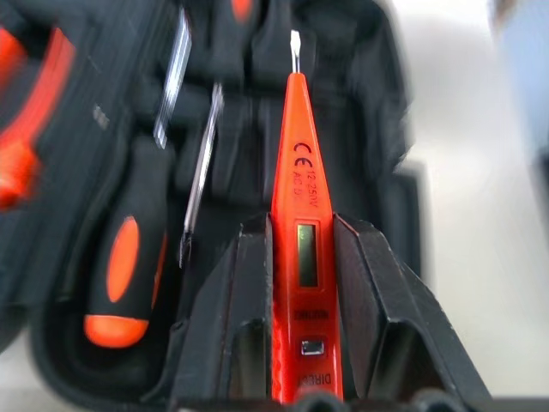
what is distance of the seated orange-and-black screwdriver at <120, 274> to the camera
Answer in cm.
The camera is 11.5 centimetres from the seated orange-and-black screwdriver at <120, 274>.
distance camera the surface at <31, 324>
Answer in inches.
Approximately 4.0 inches.
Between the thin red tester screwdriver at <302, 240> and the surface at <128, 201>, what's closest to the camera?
The thin red tester screwdriver at <302, 240> is closer to the camera.
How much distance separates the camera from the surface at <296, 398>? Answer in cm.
The surface at <296, 398> sits about 8.0 centimetres away.
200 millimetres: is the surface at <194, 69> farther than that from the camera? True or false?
False.
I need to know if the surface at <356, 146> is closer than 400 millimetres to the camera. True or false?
True.
